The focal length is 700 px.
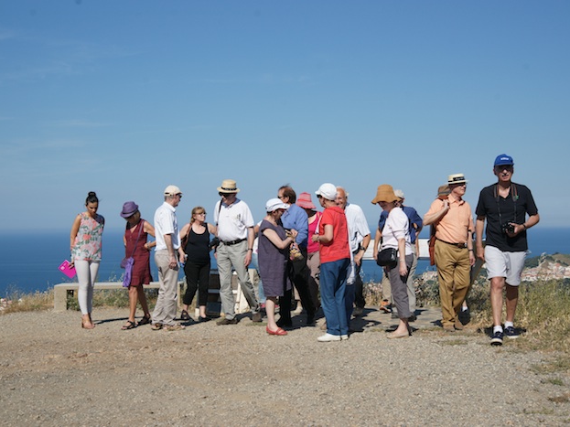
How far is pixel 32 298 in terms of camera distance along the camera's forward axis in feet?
49.1

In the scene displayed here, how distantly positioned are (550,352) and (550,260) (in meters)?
7.28

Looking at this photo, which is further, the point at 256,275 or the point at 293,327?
the point at 256,275

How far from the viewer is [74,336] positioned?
9.97 meters

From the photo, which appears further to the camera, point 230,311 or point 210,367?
point 230,311

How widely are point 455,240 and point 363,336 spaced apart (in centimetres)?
177

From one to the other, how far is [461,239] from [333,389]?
374cm

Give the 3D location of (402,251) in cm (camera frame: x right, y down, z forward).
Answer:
(148, 49, 890)

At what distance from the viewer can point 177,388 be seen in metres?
6.63

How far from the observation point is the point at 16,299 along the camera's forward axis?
15.0 meters

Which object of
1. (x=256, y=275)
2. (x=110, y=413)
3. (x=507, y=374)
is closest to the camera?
(x=110, y=413)

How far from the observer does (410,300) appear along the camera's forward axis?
1064 centimetres

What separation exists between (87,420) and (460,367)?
3.76 m

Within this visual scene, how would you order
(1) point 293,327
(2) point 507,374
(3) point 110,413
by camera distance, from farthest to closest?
(1) point 293,327, (2) point 507,374, (3) point 110,413

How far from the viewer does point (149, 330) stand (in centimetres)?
1045

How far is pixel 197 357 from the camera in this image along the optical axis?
8.23 m

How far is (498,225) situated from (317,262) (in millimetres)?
2781

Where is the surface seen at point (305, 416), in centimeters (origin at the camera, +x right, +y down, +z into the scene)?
(16, 162, 560)

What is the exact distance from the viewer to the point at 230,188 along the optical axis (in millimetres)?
10652

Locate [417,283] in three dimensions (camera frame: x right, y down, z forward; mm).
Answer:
(2534, 1347, 13465)

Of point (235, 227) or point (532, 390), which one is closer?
point (532, 390)

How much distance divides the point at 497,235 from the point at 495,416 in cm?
359

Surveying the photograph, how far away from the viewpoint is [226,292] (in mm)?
10760
